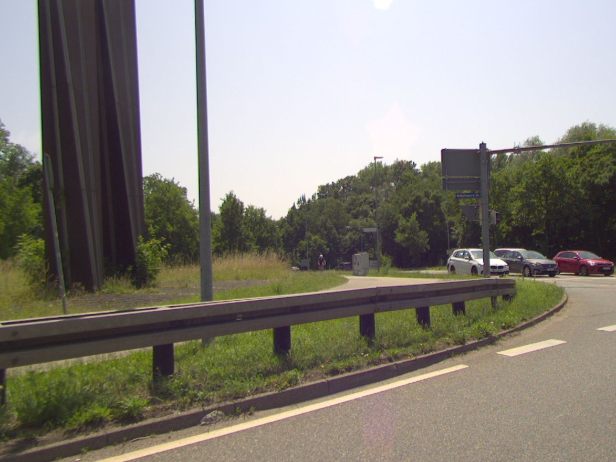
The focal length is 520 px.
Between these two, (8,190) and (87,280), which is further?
(8,190)

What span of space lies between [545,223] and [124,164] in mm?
44262

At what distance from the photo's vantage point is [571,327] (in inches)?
323

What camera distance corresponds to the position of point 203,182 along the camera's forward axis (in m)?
6.62

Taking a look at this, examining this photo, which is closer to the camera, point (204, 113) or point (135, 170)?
point (204, 113)

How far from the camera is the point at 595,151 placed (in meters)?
57.5

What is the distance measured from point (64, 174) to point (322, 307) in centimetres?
1307

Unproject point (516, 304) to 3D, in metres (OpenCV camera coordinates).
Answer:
(3.95, 1.34, 9.58)

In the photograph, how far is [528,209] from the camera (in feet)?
164

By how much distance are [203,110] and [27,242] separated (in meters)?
12.6

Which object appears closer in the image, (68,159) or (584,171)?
(68,159)

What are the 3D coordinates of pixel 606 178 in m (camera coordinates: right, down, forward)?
(27.32, -4.63, 45.86)

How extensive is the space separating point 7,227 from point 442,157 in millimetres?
44239

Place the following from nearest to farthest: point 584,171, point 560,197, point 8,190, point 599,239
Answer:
1. point 560,197
2. point 584,171
3. point 599,239
4. point 8,190

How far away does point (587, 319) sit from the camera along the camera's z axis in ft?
29.9

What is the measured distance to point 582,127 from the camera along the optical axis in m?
65.9

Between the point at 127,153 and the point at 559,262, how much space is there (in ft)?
82.6

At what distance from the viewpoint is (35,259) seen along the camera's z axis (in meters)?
16.8

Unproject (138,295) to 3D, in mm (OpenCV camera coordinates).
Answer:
(-4653, 1725, 14792)

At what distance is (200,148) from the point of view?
6.59 metres

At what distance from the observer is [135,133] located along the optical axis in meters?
18.4

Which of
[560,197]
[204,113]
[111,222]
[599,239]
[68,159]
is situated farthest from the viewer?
[599,239]

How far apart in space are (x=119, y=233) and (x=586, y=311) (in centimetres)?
1440
